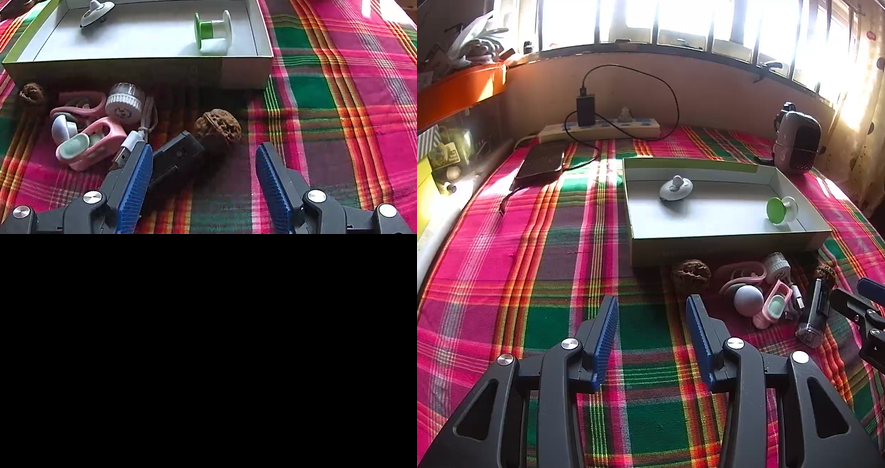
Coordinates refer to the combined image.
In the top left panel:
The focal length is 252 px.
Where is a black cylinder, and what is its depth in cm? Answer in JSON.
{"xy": [177, 158], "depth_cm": 14.0}
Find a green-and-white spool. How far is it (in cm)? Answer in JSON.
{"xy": [213, 29], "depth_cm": 21.4}
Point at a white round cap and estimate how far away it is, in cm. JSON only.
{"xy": [124, 98], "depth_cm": 16.3}
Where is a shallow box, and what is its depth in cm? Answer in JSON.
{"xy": [138, 72], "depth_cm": 18.5}
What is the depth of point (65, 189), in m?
0.14
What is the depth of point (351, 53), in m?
0.23
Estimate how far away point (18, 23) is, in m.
0.30
